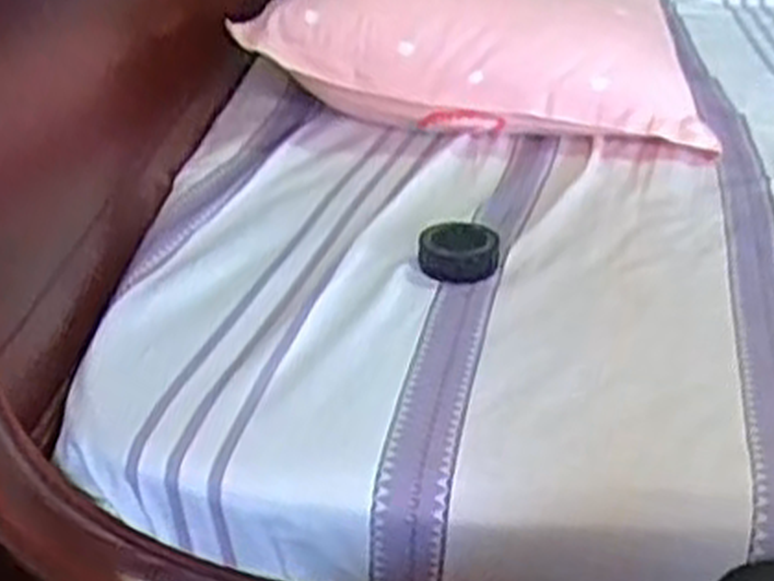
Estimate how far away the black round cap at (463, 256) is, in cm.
82.4
